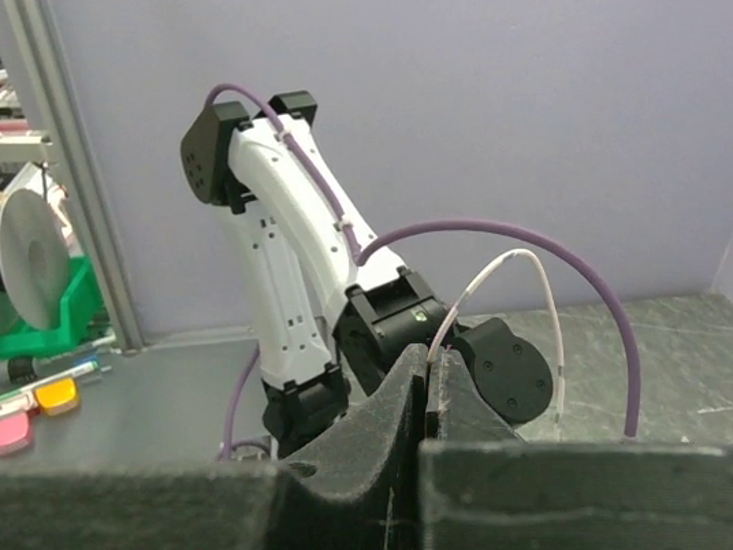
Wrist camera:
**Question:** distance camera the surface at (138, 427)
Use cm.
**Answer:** 80.4 centimeters

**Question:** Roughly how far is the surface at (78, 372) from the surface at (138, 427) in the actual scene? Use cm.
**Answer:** 14.3 centimeters

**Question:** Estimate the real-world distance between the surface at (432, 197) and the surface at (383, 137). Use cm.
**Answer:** 11.9 centimeters

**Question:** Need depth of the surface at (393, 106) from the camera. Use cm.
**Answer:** 80.9 centimeters

